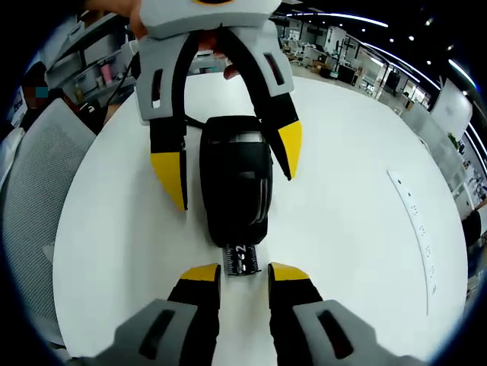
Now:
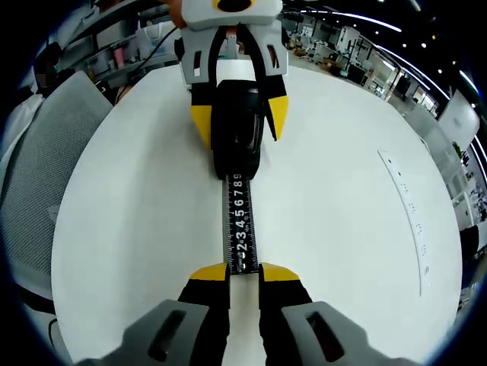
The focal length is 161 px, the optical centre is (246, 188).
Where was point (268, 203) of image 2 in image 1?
hidden
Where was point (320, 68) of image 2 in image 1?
[311, 71]
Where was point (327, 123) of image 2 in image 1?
[334, 146]
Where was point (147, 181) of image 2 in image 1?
[135, 245]
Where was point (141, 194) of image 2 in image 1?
[132, 262]
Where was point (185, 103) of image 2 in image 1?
hidden
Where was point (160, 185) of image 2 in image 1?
[150, 252]
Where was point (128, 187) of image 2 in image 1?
[116, 250]
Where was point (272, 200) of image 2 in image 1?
hidden
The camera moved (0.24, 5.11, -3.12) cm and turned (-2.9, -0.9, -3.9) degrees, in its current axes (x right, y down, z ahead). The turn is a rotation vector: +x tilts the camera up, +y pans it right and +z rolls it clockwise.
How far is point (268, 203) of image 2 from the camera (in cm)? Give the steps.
Match in image 1: hidden, so can't triangulate
Estimated depth ≈ 16.2 cm
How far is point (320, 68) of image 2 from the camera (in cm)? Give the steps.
Match in image 1: (311, 71)
Lens distortion: too large to triangulate
Estimated depth ≈ 313.3 cm
